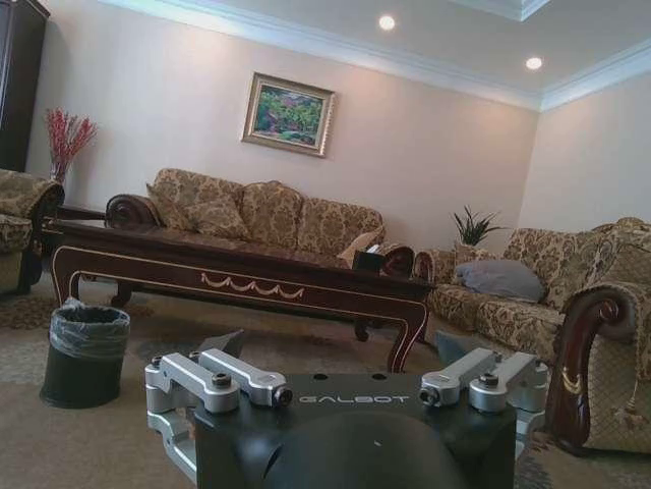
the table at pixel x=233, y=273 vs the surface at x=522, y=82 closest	The table at pixel x=233, y=273
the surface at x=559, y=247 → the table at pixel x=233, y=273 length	205cm
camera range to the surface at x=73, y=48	346cm
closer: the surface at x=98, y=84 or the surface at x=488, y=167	The surface at x=98, y=84
